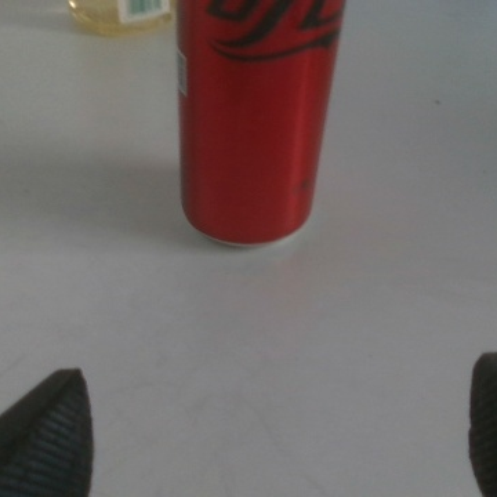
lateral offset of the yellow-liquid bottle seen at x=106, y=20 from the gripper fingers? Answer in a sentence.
The side-to-side move that centers the gripper on the yellow-liquid bottle seen at x=106, y=20 is 104 millimeters to the left.
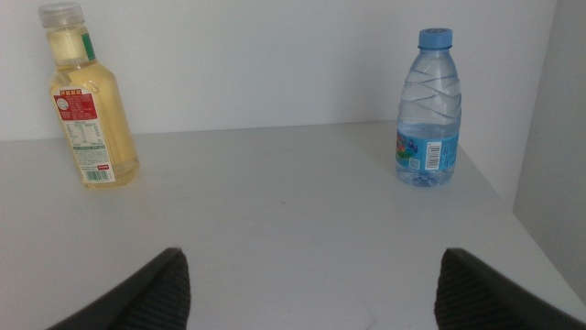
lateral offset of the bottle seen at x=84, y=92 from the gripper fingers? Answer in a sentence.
The side-to-side move that centers the gripper on the bottle seen at x=84, y=92 is 231 millimeters to the left.
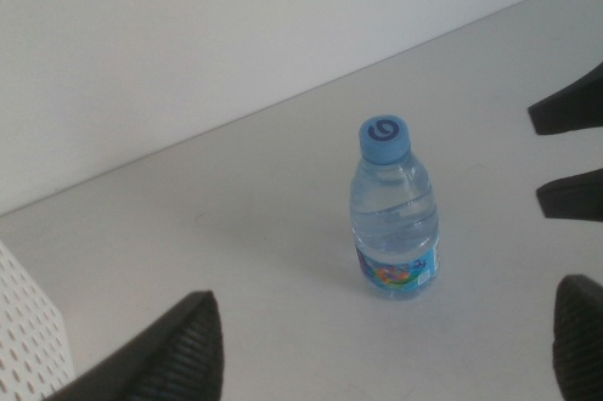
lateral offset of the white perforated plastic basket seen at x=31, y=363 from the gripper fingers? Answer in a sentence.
The side-to-side move that centers the gripper on the white perforated plastic basket seen at x=31, y=363 is 231 millimeters to the left.
